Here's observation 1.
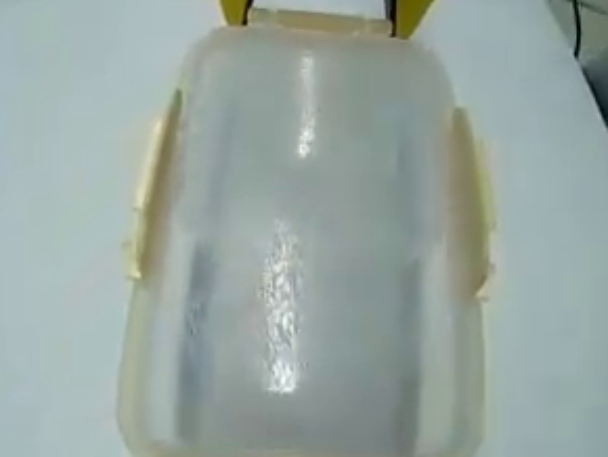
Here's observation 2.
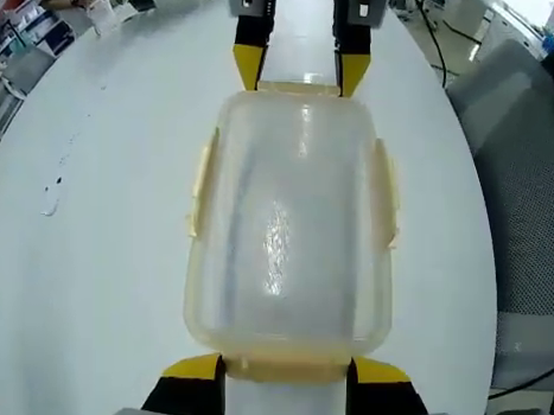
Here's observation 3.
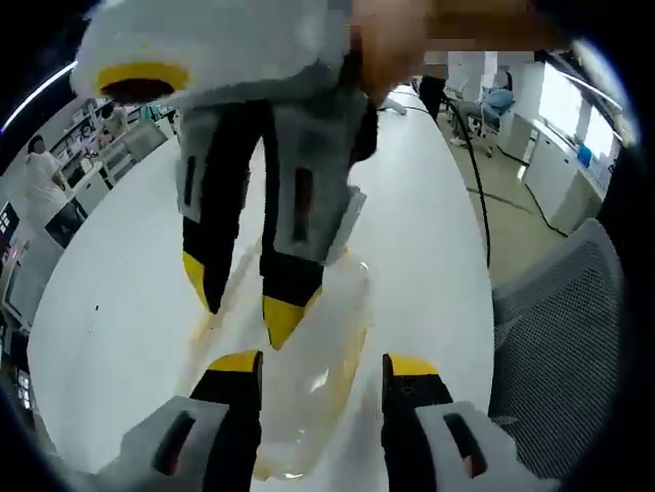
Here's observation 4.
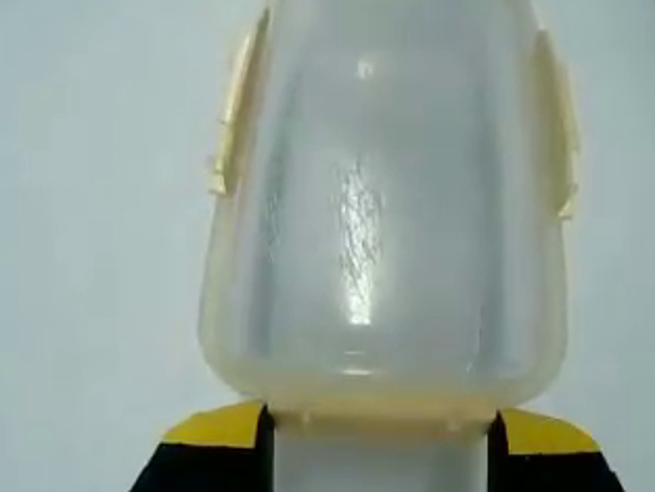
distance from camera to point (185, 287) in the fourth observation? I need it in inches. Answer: 7.9 in
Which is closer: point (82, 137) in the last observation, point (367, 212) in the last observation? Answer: point (367, 212) in the last observation
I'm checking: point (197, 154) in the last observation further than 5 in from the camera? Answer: yes
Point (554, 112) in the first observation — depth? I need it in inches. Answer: 11.1 in
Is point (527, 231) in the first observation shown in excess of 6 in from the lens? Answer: yes
